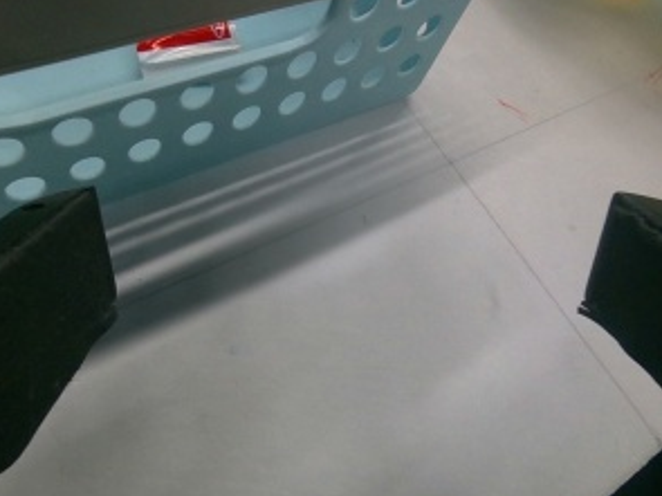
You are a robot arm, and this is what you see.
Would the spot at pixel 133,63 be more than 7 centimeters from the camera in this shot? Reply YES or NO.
YES.

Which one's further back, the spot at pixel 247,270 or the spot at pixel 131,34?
The spot at pixel 247,270.

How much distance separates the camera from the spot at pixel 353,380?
13.4 centimeters.

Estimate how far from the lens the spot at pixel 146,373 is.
12.4 centimeters.

